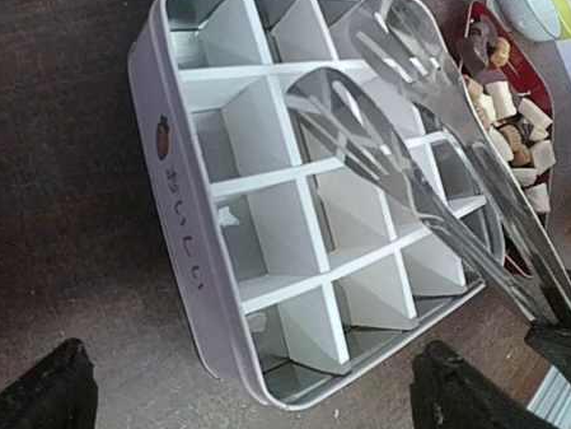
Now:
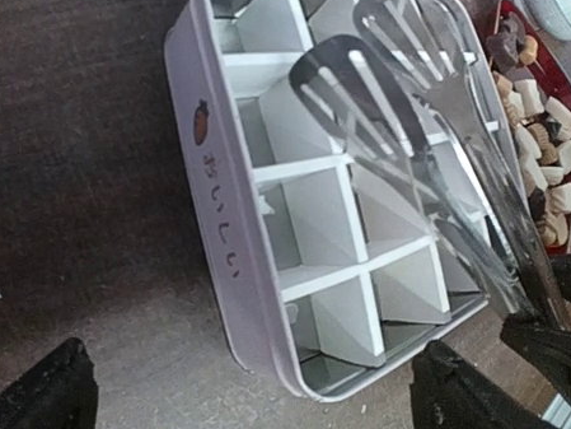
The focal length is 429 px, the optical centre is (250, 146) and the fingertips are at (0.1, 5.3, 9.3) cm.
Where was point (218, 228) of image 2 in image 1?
[182, 241]
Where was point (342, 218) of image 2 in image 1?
[303, 229]
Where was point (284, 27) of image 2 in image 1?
[243, 39]
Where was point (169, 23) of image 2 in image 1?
[132, 38]
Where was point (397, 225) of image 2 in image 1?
[362, 234]
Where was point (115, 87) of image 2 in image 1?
[80, 103]
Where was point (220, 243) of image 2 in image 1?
[185, 256]
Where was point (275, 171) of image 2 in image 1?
[239, 183]
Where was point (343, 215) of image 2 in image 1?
[304, 227]
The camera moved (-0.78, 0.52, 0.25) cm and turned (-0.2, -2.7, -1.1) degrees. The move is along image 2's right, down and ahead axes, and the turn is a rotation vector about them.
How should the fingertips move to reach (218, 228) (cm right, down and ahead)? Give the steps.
Same point in image 1: (182, 241)
Lens distortion: too large to triangulate
Depth ≈ 17.5 cm
Right of the camera = (x - centre x) × depth / focal length = (218 - 250) × 17.5 / 429 = -1.3 cm
Down from the camera = (y - centre y) × depth / focal length = (228 - 146) × 17.5 / 429 = 3.3 cm
From the fingertips = (right, down, depth) - fingertips = (-1.3, 3.3, 17.5) - (0.1, 5.3, 9.3) = (-1.4, -2.0, 8.2) cm
Between the fingers? no
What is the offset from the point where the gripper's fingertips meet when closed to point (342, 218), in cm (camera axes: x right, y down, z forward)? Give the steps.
Same point in image 1: (303, 229)
Lens distortion: too large to triangulate
Depth ≈ 17.1 cm
Right of the camera = (x - centre x) × depth / focal length = (342 - 250) × 17.1 / 429 = 3.7 cm
Down from the camera = (y - centre y) × depth / focal length = (218 - 146) × 17.1 / 429 = 2.9 cm
From the fingertips = (right, down, depth) - fingertips = (3.7, 2.9, 17.1) - (0.1, 5.3, 9.3) = (3.6, -2.4, 7.8) cm
Between the fingers? no
